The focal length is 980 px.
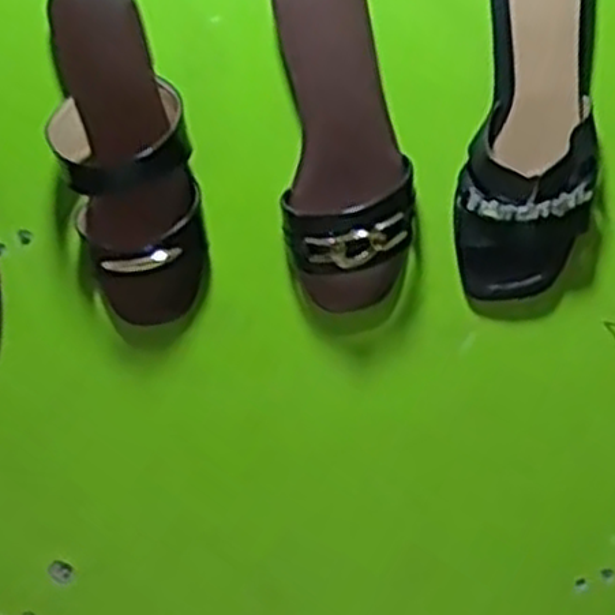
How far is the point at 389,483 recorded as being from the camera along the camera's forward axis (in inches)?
33.48

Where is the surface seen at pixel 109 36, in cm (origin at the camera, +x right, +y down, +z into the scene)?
(-12.4, -17.0, 63.7)

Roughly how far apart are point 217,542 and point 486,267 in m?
0.348

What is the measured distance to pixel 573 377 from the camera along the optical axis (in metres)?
0.793

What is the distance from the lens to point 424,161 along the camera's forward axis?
2.246 feet

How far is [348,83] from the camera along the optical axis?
0.665 meters

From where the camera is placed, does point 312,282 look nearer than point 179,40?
No

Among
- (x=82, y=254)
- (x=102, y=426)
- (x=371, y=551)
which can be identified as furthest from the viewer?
(x=371, y=551)

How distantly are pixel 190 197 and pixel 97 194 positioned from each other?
63 millimetres

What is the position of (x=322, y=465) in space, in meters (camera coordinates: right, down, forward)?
(0.013, 0.137, 0.847)

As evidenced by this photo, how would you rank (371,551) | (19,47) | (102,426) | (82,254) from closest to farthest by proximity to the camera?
(19,47) → (82,254) → (102,426) → (371,551)

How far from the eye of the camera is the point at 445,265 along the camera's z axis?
0.731m

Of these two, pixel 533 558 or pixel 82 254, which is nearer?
pixel 82 254

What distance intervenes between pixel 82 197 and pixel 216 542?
0.341 meters

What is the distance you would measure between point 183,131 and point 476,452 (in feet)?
1.212

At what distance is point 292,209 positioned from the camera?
689mm

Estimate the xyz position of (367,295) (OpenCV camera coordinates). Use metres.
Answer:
(0.045, -0.009, 0.739)

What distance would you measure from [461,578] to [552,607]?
0.086 m

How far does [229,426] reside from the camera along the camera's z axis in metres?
0.823

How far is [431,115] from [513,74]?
2.35 inches

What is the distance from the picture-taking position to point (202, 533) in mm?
860

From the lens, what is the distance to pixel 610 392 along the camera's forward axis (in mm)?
800
